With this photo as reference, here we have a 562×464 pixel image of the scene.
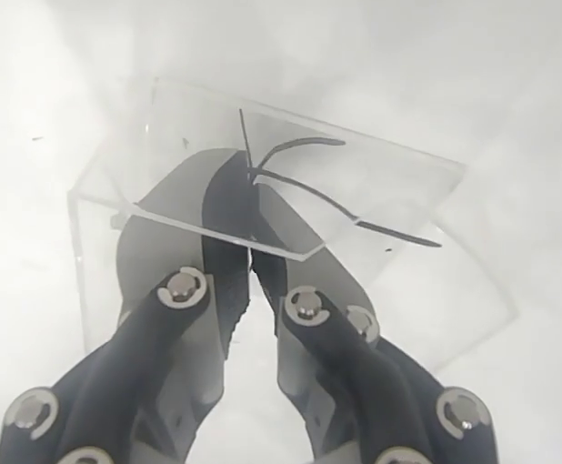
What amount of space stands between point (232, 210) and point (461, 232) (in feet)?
0.240

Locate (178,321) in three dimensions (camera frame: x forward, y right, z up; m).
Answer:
(0.085, -0.020, -0.017)

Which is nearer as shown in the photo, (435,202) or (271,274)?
(271,274)

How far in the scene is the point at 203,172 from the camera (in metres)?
0.116

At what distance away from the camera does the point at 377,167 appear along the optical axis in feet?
0.400

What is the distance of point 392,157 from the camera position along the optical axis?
11.9cm

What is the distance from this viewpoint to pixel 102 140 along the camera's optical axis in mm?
124

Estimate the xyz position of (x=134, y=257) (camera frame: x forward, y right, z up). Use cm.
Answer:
(9.6, -3.3, -0.6)

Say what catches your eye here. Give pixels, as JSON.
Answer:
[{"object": "small clear box", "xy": [398, 179]}]

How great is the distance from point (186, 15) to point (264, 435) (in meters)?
0.295

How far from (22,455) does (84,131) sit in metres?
0.087

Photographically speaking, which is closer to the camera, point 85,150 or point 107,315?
point 85,150

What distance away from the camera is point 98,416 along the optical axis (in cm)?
6.8

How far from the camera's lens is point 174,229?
102 millimetres

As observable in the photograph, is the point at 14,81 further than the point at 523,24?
Yes

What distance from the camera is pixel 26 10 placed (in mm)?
95

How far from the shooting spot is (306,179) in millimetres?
128

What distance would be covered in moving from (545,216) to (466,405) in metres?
0.076
